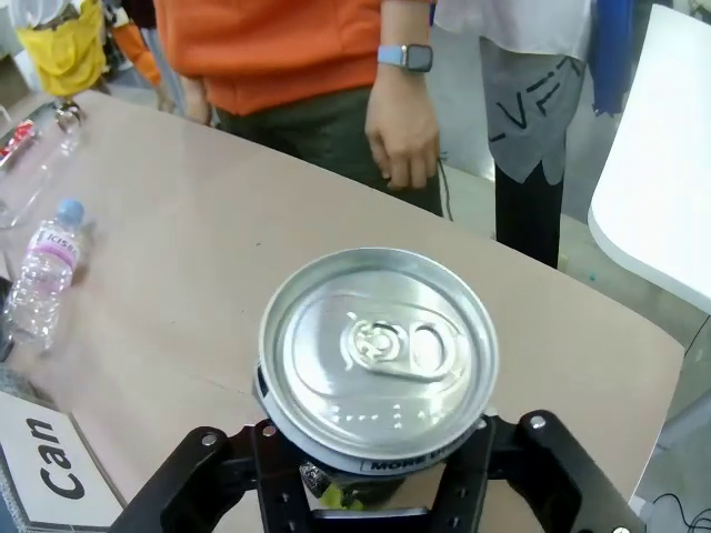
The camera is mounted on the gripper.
From this vantage point, how far off is the spot at pixel 693,273? In centimetres, please. Roughly is fine. Just the number.
Answer:
23
From this vantage point, how far off is the spot at pixel 361,347? In centimetres, please. Roughly is fine. Just the number.
Answer:
10
From this vantage point, how far off is the spot at pixel 68,183? In centimetres, please. Roughly is fine. Just the number.
Answer:
46
From this vantage point, how far off is the spot at pixel 123,475? In centimetres, please. Roughly is fine. Just the number.
Answer:
20
From this vantage point, how far off is the spot at pixel 319,172? In centimetres, please. Roughly is fine. Just the number.
Answer:
36
